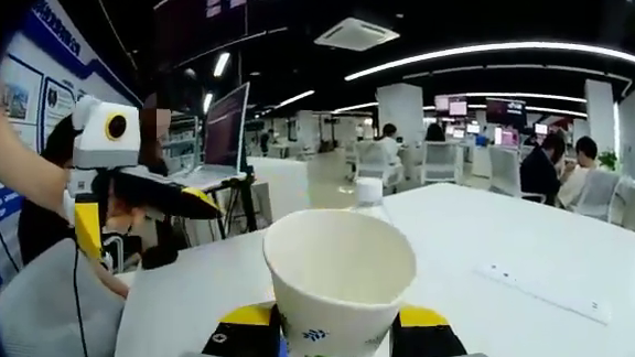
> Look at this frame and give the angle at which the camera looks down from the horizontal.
11°
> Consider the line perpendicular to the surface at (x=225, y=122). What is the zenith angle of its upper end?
77°
